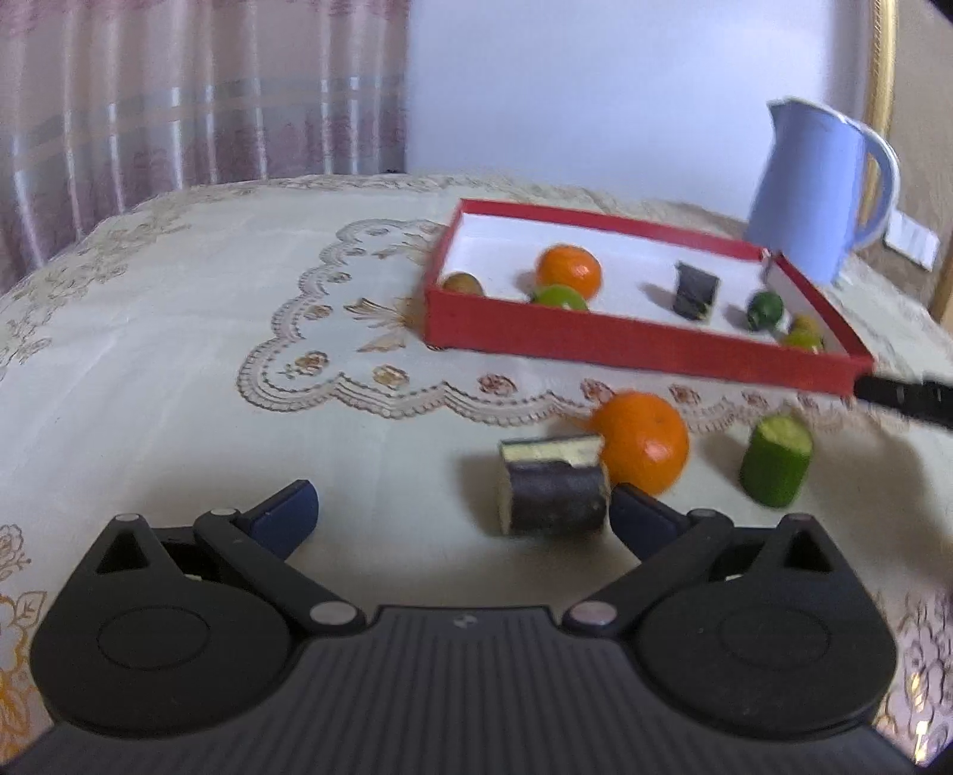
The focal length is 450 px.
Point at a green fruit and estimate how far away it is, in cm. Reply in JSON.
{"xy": [564, 297], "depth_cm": 22.6}
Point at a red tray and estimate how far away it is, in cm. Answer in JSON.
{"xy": [630, 326], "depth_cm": 21.2}
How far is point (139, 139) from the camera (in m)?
0.552
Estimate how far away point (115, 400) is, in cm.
18.1
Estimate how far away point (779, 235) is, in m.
0.428
